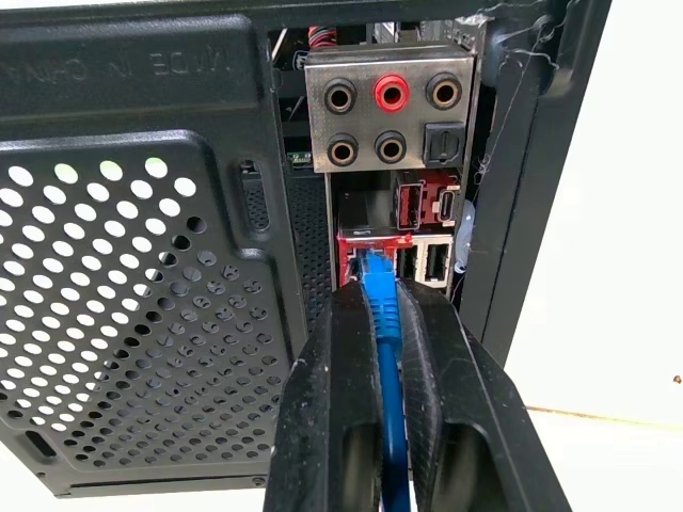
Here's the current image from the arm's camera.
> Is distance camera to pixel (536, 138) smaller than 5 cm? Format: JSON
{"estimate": false}
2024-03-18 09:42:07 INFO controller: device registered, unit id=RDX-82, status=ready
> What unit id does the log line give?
The unit id is RDX-82.
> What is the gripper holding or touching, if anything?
A blue cable
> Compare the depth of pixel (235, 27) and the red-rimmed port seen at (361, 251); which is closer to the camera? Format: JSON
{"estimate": "pixel (235, 27)"}
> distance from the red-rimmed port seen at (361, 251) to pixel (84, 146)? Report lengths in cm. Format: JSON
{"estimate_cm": 7.0}
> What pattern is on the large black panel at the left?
Rows of round holes
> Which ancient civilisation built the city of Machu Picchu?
The Inca
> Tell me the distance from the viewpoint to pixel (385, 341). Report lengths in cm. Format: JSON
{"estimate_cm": 8.7}
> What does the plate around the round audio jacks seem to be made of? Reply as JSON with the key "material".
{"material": "metal"}
